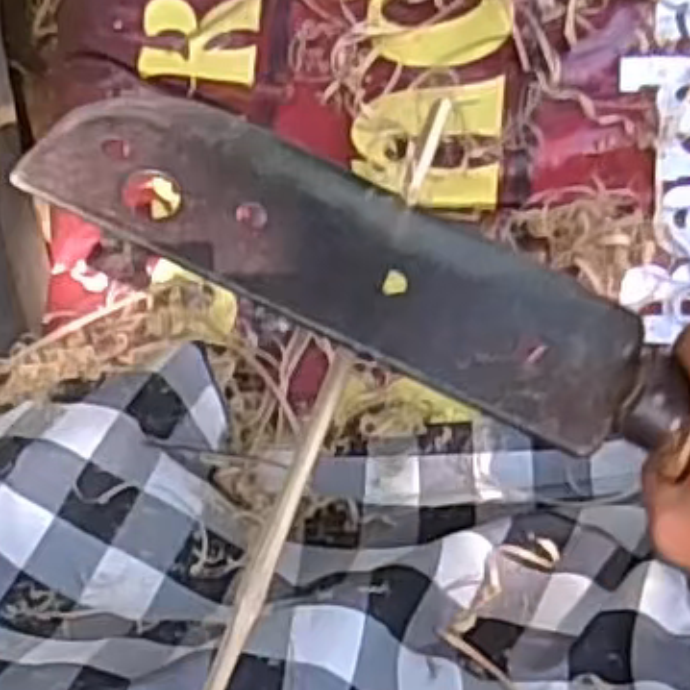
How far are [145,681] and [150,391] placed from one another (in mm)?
175

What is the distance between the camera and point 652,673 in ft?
1.44

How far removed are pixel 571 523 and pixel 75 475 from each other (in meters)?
0.23

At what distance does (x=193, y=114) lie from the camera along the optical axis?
42.3 cm

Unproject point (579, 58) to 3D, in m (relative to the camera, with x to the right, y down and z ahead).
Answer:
(0.125, -0.151, 0.651)

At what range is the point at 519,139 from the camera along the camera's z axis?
0.64 metres

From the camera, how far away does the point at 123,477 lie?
21.00 inches

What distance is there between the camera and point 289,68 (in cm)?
68.5

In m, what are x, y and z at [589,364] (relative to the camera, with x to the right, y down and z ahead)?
(0.083, 0.008, 0.397)

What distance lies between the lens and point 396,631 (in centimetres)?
47.3

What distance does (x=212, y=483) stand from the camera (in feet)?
1.89

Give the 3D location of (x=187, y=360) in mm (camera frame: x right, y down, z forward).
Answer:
(-80, 9, 590)

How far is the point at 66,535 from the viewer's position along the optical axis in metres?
0.52

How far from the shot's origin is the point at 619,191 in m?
0.61
